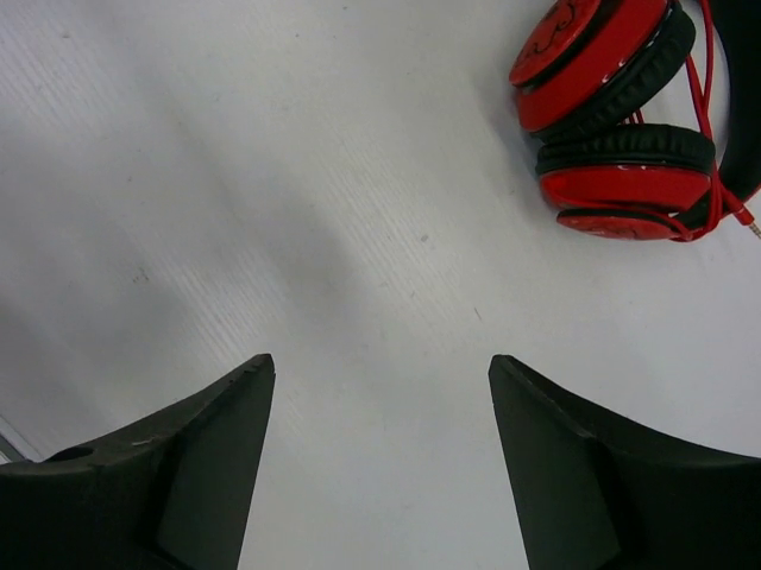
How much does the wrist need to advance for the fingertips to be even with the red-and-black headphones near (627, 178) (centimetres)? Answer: about 10.5 cm
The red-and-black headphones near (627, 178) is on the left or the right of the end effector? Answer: right
